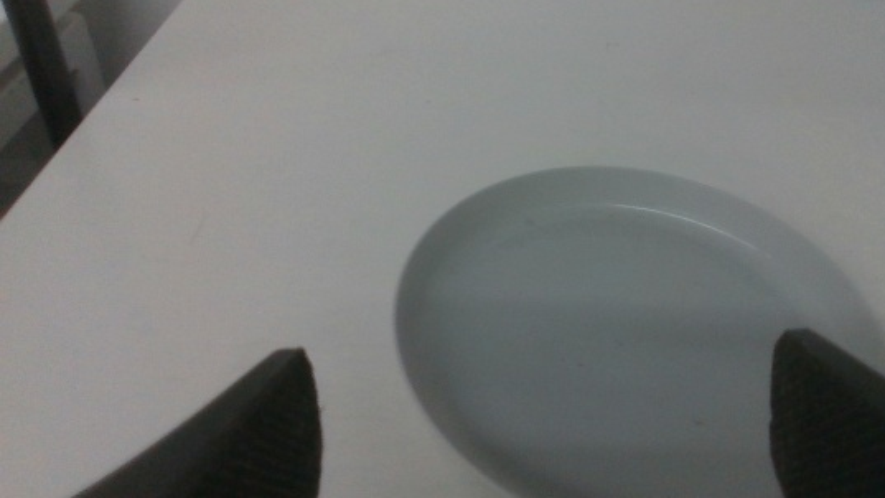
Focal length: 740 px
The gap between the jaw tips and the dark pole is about 37.6 cm.
